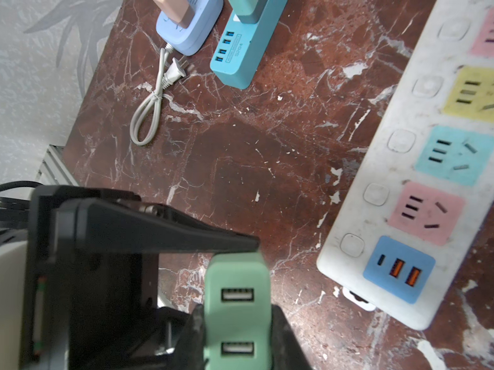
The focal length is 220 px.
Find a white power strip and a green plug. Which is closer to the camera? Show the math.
White power strip: at (463, 109), depth ≈ 15.1 cm
Green plug: at (237, 278), depth ≈ 8.2 cm
Comparison: 8.2 < 15.1
Closer to the camera: green plug
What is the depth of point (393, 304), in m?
0.155
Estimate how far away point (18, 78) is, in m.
0.490
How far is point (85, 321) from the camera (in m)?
0.095
